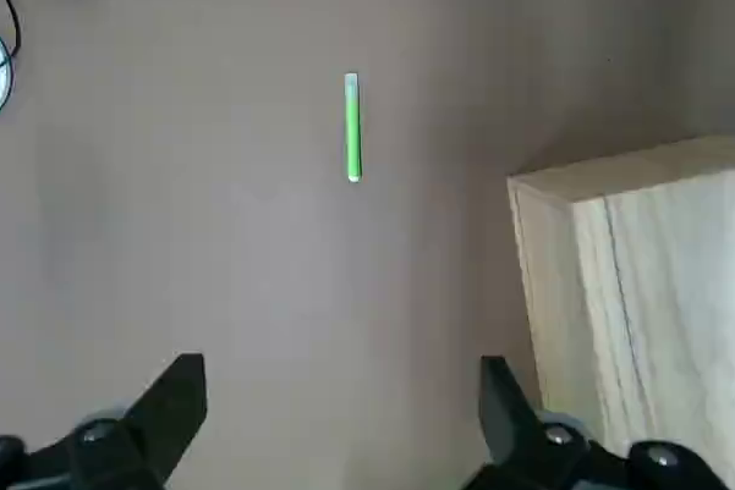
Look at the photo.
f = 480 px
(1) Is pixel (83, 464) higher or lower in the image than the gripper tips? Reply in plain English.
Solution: Pixel (83, 464) is lower in the image.
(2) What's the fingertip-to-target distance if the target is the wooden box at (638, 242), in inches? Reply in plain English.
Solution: The wooden box sits 13.9 inches from the gripper's fingertips.
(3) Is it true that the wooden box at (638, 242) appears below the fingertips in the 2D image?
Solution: No.
